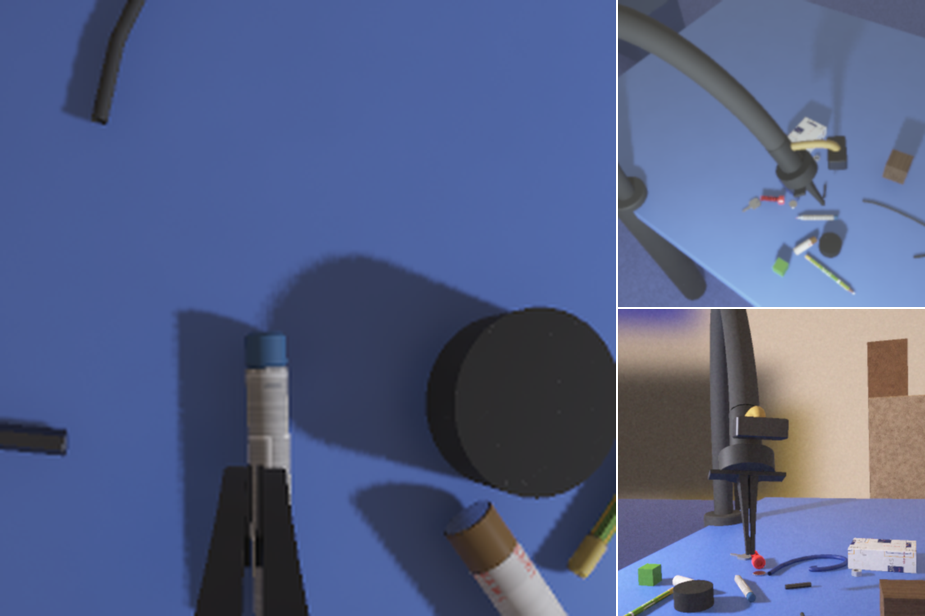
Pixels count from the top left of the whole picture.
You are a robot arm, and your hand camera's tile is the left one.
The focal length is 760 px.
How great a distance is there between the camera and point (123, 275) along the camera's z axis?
0.596 feet

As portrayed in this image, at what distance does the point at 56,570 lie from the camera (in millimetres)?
172

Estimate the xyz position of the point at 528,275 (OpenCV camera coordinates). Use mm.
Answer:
(60, -9, 199)

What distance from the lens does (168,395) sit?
181 mm

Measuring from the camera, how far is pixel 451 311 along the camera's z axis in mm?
194

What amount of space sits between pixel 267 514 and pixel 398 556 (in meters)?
0.08

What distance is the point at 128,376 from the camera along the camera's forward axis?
18.0 cm

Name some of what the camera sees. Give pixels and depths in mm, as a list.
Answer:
- cylinder [525, 400]: 173 mm
- pen [267, 417]: 174 mm
- battery [514, 583]: 176 mm

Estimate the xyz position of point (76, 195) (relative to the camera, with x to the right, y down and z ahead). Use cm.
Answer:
(-5.8, -2.8, 18.2)

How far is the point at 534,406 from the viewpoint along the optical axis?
17.3 cm

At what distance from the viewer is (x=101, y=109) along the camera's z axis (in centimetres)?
18.0

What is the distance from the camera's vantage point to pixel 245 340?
0.18m
